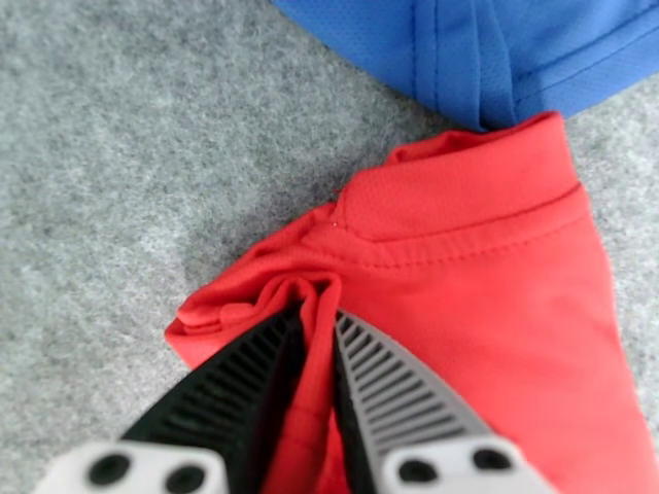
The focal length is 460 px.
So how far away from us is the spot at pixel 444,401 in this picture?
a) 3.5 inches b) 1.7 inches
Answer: a) 3.5 inches
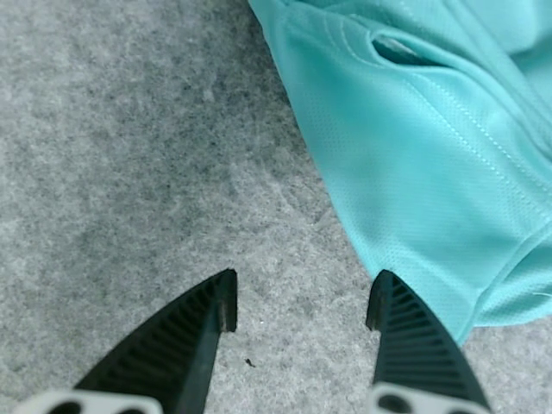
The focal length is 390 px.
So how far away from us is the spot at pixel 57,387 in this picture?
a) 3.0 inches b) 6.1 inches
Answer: b) 6.1 inches
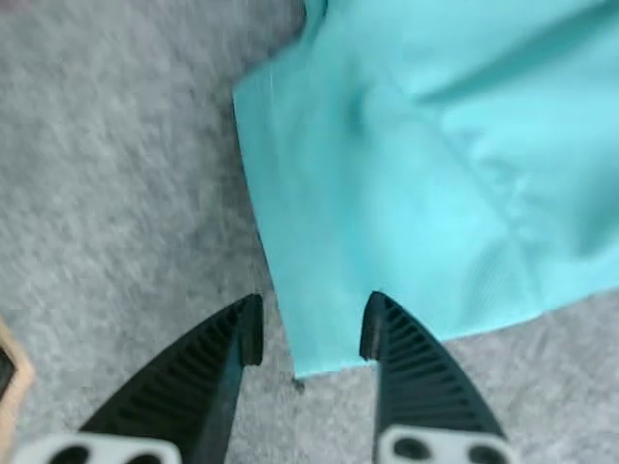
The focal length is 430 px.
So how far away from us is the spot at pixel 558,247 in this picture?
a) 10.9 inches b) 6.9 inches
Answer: b) 6.9 inches
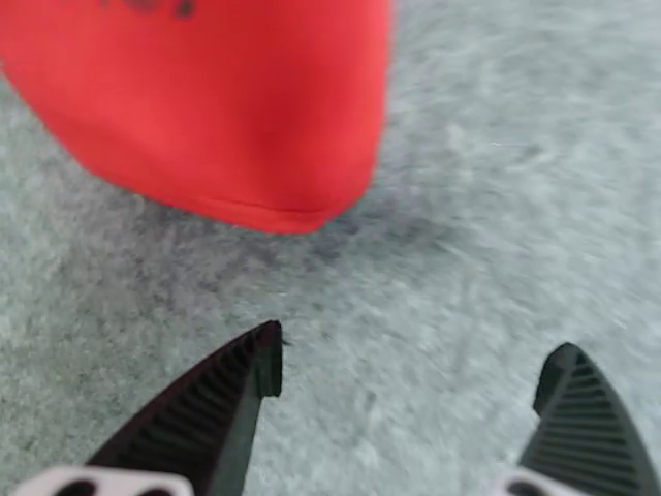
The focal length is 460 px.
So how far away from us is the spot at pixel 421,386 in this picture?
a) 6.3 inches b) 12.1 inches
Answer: a) 6.3 inches
